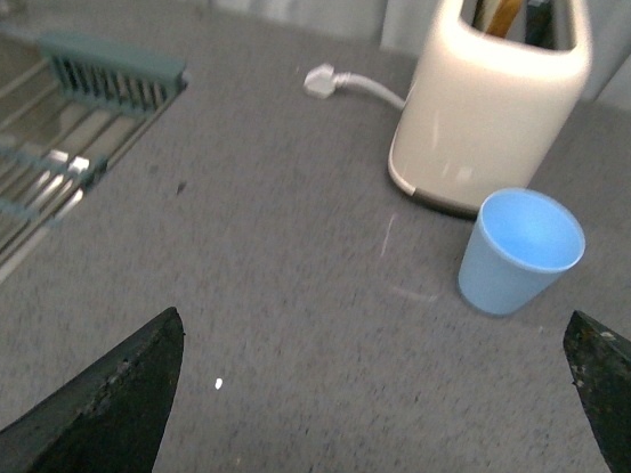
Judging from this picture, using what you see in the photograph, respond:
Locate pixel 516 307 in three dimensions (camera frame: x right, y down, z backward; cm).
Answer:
(16.3, 5.7, -36.3)

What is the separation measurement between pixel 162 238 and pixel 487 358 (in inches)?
11.43

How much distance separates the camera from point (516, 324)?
1.230ft

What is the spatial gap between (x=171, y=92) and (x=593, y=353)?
573mm

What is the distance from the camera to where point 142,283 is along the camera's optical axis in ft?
1.225

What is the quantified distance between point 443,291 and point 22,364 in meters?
0.329

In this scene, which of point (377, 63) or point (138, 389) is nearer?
point (138, 389)

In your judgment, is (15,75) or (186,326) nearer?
(186,326)

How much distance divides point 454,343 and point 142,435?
1.030 ft

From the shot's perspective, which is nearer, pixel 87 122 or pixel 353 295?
pixel 353 295

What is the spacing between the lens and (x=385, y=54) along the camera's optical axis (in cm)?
63.8

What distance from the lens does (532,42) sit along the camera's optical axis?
0.422 m

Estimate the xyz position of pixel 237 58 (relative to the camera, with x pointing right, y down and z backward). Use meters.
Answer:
(-0.102, -0.235, -0.607)

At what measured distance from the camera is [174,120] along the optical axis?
513 millimetres

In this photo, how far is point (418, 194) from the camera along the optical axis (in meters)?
0.435

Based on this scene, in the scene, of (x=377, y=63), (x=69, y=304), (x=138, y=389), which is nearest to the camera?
(x=138, y=389)

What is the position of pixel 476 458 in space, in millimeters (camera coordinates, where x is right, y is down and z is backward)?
(110, 152, -304)

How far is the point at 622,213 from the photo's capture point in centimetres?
47.1

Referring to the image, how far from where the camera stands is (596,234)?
0.448m

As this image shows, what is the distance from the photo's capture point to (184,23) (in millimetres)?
660

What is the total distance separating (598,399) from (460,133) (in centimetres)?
31.5

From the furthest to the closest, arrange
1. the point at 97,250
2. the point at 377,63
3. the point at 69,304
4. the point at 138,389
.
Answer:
the point at 377,63, the point at 97,250, the point at 69,304, the point at 138,389

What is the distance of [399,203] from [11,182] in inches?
15.92
